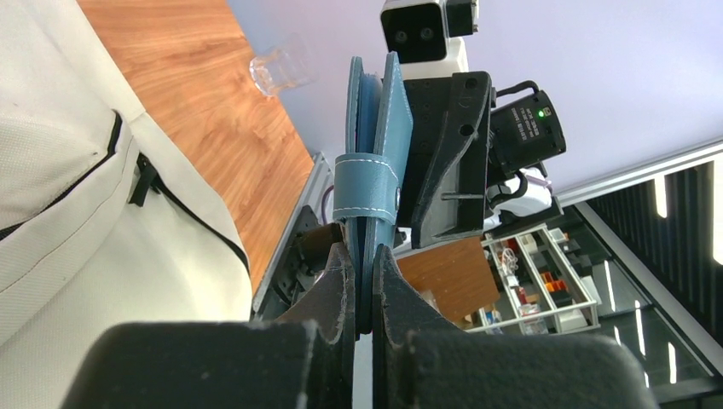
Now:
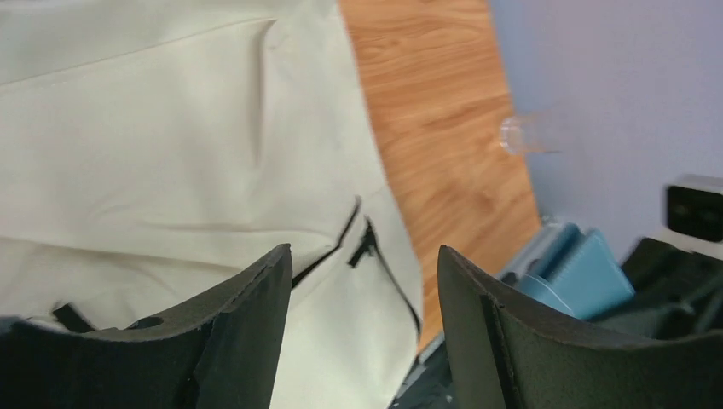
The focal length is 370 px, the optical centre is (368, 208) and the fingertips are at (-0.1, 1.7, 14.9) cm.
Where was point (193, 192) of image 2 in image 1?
out of view
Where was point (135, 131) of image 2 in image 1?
out of view
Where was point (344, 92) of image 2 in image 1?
out of view
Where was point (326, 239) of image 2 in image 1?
[90, 144]
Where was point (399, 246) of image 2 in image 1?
[189, 179]
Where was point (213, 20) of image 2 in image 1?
out of view
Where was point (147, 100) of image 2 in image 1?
out of view
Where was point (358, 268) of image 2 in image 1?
[146, 207]
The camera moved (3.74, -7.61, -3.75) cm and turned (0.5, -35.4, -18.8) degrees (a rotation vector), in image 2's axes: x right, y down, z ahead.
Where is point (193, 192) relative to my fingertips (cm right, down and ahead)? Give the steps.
Same point in image 1: out of view, so can't triangulate
Depth by eye: about 20.0 cm
Right of the camera = (x - centre x) * depth / focal length = (193 - 368) * 20.0 / 370 = -9.5 cm
Down from the camera = (y - centre y) * depth / focal length = (192 - 208) * 20.0 / 370 = -0.9 cm
Offset = (right, down, depth) - fingertips = (-9.5, -0.9, 20.0) - (-0.1, 1.7, 14.9) = (-9.4, -2.6, 5.1) cm
Is that point where the fingertips would close? no
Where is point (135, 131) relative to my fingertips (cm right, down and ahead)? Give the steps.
Same point in image 1: out of view, so can't triangulate
Depth by eye: about 17.9 cm
Right of the camera = (x - centre x) * depth / focal length = (135 - 368) * 17.9 / 370 = -11.3 cm
Down from the camera = (y - centre y) * depth / focal length = (131 - 208) * 17.9 / 370 = -3.7 cm
Offset = (right, down, depth) - fingertips = (-11.3, -3.7, 17.9) - (-0.1, 1.7, 14.9) = (-11.2, -5.4, 3.0) cm
Is that point where the fingertips would close? no
